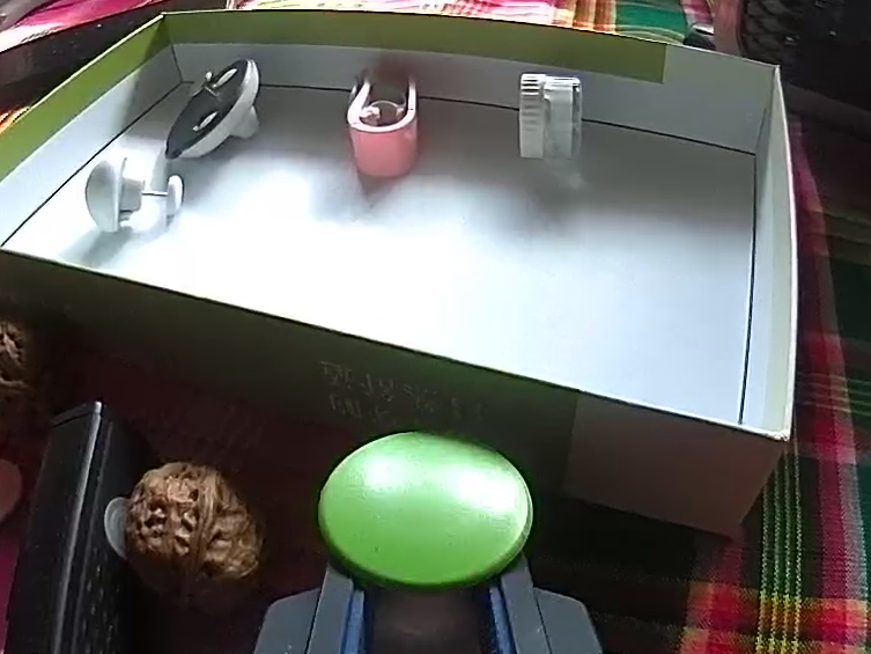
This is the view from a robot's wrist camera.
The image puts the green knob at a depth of 107 mm.
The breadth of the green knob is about 33 mm.
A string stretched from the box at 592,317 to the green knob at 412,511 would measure 88 mm.
